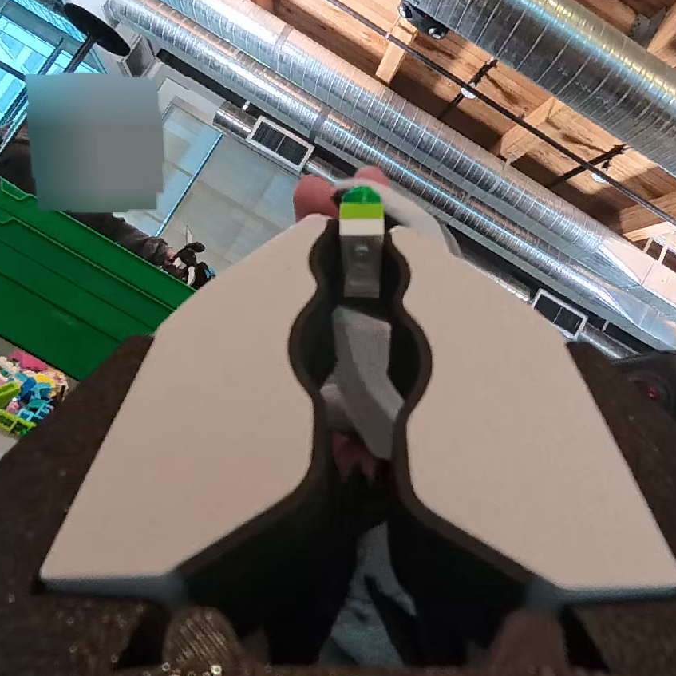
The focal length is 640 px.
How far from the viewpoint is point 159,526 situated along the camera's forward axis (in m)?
0.071

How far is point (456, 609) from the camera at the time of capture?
0.245 feet

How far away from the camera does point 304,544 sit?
7.3cm

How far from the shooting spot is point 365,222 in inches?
5.07

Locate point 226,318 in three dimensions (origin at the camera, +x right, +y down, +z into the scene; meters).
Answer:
(-0.017, -0.004, 0.100)

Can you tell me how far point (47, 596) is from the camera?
66mm

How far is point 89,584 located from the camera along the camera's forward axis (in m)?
0.067

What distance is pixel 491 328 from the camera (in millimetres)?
97

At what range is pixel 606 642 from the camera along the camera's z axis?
6.1cm

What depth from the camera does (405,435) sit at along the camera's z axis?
0.264 ft
